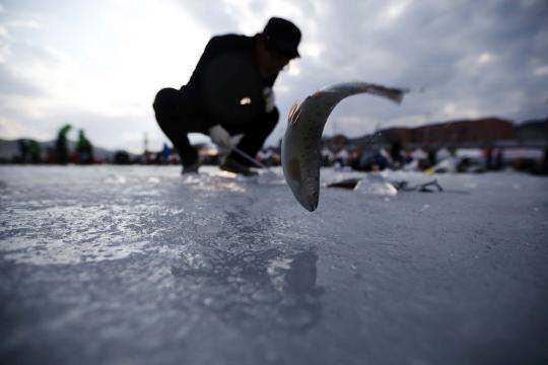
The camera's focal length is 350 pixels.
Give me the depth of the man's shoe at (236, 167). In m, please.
2.38
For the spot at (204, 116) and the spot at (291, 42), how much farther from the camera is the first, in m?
0.46
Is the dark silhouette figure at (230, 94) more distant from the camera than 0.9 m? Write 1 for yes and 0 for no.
1
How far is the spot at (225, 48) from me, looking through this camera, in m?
1.77
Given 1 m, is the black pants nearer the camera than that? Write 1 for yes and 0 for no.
0
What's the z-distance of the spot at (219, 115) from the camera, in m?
2.03
